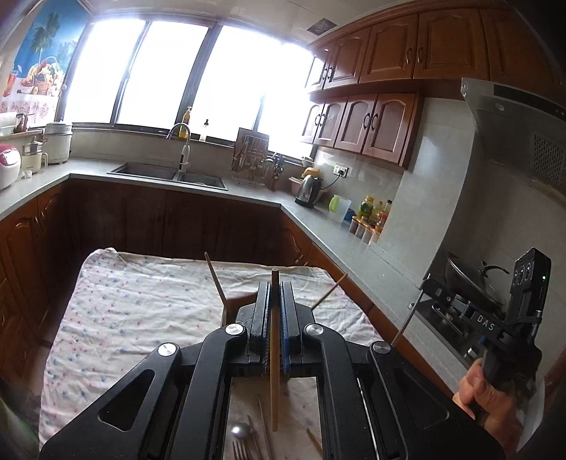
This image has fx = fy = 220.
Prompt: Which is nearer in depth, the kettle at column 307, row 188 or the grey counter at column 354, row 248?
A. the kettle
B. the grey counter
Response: B

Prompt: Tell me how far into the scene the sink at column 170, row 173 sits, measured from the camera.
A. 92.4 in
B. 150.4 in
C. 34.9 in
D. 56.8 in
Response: D

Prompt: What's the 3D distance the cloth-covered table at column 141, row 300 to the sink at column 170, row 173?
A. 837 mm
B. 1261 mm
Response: B

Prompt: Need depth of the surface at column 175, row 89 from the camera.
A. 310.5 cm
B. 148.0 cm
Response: B

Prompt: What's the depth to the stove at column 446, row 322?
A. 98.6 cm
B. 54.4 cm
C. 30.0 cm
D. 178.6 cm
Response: B

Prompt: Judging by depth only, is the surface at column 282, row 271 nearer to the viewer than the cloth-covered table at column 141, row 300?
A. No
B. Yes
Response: A

